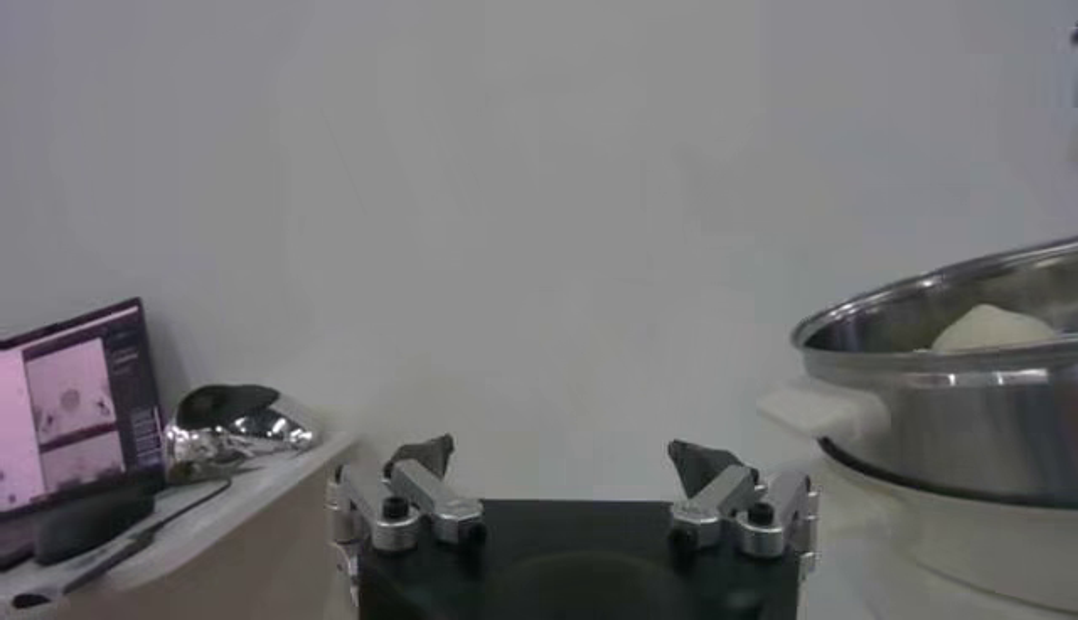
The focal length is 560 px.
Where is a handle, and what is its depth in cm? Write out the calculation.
Position in the image: (821, 410)
Edge pixels: (765, 397), (888, 427)
Apparent span = sqrt((888 - 765)**2 + (427 - 397)**2) = 127 px
Actual span ~ 7.3 cm
Distance = focal length * actual span / apparent span = 560 * 7.3 / 127 = 32.2 cm
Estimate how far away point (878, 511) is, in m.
0.300
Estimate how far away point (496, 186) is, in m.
0.685
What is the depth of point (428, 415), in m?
0.713
